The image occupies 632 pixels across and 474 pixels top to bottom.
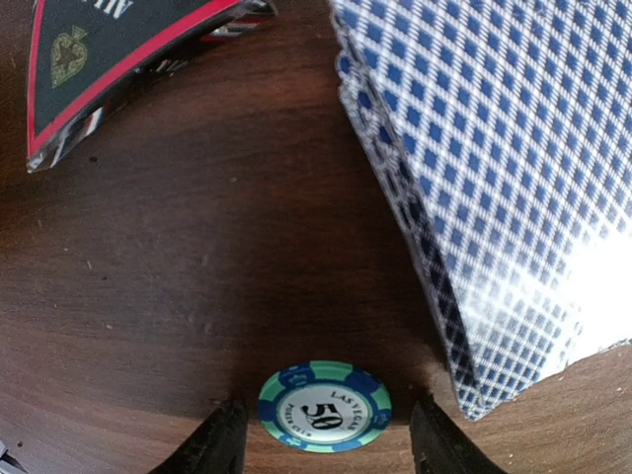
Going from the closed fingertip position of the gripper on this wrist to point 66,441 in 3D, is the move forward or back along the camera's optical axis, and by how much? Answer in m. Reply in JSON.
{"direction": "forward", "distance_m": 0.020}

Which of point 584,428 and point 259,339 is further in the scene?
point 584,428

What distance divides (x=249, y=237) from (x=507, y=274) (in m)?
0.053

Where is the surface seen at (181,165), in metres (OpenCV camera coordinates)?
(-0.032, -0.018, 0.067)

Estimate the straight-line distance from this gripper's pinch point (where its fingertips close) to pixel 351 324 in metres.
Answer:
0.036

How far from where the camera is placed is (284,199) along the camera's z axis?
7.0 centimetres

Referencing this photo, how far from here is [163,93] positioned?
2.41 inches

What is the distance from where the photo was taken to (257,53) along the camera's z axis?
0.193 ft

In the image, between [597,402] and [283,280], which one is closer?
[283,280]

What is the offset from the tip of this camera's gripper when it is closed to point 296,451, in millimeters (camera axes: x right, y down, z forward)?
(-11, 19, 7)

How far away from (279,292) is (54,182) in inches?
2.72

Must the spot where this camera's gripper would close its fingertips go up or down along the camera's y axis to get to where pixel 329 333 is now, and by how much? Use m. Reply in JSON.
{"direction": "up", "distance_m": 0.030}

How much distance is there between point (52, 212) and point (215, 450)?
0.077 m

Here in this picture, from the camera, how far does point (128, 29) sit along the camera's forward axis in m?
0.047

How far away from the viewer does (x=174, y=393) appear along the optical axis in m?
0.092

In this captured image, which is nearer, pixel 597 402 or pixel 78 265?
pixel 78 265

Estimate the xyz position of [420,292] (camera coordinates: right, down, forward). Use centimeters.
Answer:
(2.3, 1.1, 7.7)

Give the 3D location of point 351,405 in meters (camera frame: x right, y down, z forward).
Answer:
(0.007, 0.045, 0.087)

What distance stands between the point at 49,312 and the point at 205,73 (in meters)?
0.092

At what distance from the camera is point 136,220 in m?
0.072

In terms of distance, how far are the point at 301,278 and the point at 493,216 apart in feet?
0.148

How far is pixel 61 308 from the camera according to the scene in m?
0.082

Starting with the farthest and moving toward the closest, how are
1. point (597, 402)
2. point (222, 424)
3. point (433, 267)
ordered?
point (597, 402), point (222, 424), point (433, 267)

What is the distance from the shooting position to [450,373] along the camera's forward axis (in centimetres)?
6.4

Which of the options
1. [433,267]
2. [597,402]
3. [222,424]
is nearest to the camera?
[433,267]

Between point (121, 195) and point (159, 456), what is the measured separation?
109 millimetres

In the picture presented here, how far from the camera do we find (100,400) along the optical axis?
97 millimetres
